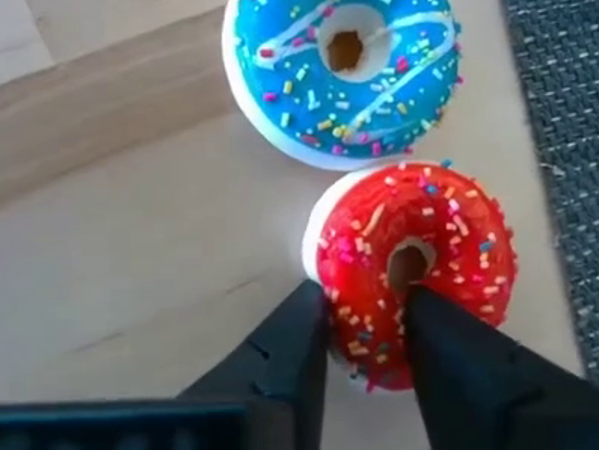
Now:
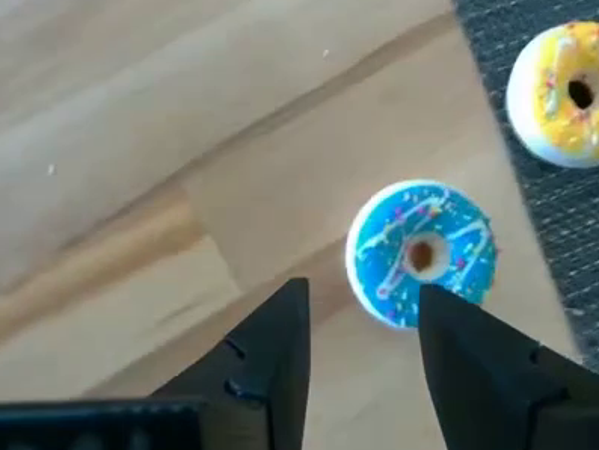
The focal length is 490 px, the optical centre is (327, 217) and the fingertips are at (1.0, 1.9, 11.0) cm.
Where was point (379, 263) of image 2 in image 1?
[277, 9]
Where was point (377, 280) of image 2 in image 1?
[266, 34]
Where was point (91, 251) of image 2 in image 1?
out of view
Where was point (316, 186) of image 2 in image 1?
out of view
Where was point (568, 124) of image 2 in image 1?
out of view
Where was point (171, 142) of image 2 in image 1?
out of view
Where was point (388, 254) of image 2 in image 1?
[296, 0]
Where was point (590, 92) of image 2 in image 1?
out of view
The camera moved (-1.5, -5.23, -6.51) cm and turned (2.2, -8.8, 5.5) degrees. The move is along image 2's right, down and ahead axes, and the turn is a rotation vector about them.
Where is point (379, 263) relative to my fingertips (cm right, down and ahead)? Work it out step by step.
Same point in image 1: (277, 9)
Lens distortion: small
Corrected for the turn = (277, 9) rotated by (-2.2, 8.8, -5.5) degrees = (334, 34)
Parallax in y = 34 − 263 = -229 px
Pixels from centre = 34 − 217 = -183 px
Depth = (focal length × move down − pixels from centre × move ahead) / parallax = (490 × (-5.23) − (-183) × (-6.51)) / (-229) = (-2562.7 − 1191.33) / (-229) = -3754.03 / (-229) = 16.4 cm
Right of the camera = (x − centre x) × depth / focal length = (379 − 327) × 16.4 / 490 = 1.7 cm
Down from the camera = (y − centre y) × depth / focal length = (263 − 217) × 16.4 / 490 = 1.5 cm
Offset = (right, down, depth) − fingertips = (1.7, 1.5, 16.4) − (1.0, 1.9, 11.0) = (0.7, -0.4, 5.4) cm
Between the fingers? no
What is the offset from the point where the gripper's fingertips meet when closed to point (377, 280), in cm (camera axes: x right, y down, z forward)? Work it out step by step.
Same point in image 1: (266, 34)
Lens distortion: small
Corrected for the turn = (266, 34) rotated by (-2.2, 8.8, -5.5) degrees = (326, 60)
Parallax in y = 60 − 280 = -220 px
Pixels from centre = 60 − 217 = -157 px
Depth = (focal length × move down − pixels from centre × move ahead) / parallax = (490 × (-5.23) − (-157) × (-6.51)) / (-220) = (-2562.7 − 1022.07) / (-220) = -3584.77 / (-220) = 16.3 cm
Right of the camera = (x − centre x) × depth / focal length = (377 − 327) × 16.3 / 490 = 1.7 cm
Down from the camera = (y − centre y) × depth / focal length = (280 − 217) × 16.3 / 490 = 2.1 cm
Offset = (right, down, depth) − fingertips = (1.7, 2.1, 16.3) − (1.0, 1.9, 11.0) = (0.7, 0.2, 5.3) cm
Between the fingers? no
